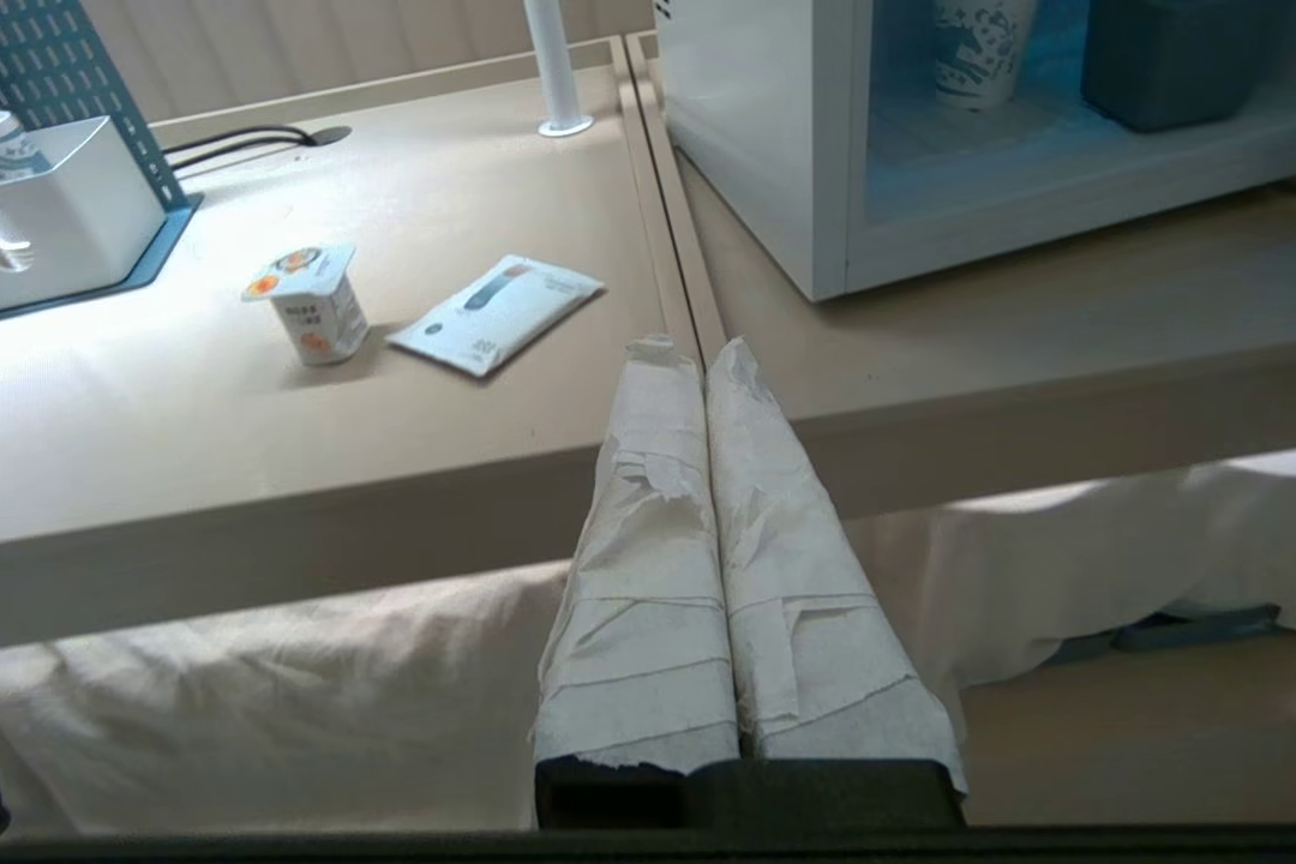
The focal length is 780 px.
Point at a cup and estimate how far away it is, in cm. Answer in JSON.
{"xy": [967, 49], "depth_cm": 52.2}
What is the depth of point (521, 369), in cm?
49.0
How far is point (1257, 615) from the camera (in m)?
0.779
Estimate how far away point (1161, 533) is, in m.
0.693
